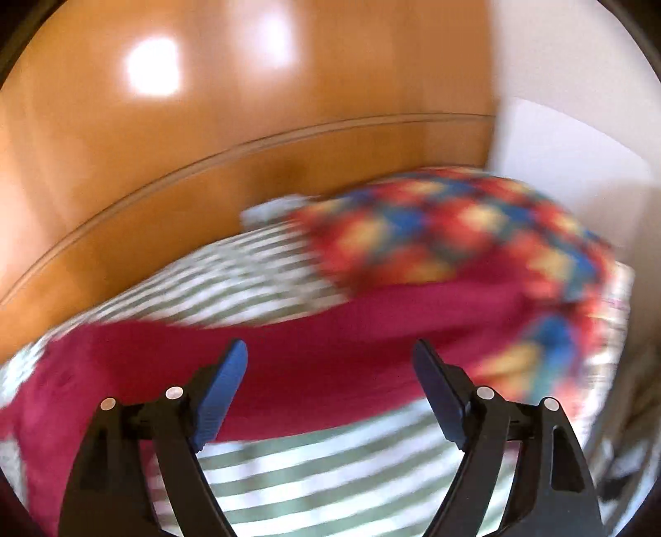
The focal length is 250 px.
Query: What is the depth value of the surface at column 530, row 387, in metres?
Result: 0.157m
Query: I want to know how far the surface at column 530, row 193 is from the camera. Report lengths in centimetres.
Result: 35.4cm
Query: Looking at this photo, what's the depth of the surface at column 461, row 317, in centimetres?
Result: 22.3cm
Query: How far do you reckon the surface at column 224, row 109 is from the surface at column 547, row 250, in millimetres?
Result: 510mm
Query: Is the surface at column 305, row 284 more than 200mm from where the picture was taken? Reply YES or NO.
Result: YES
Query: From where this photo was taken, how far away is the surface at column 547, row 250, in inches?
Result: 9.4in
